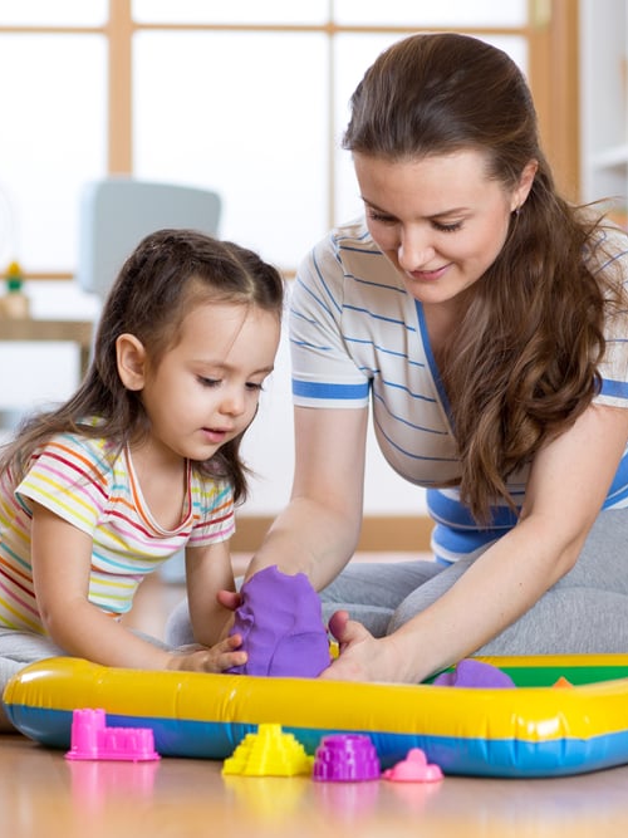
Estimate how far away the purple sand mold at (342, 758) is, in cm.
211.9
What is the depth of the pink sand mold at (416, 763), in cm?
211.5
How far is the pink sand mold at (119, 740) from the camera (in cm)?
222.7
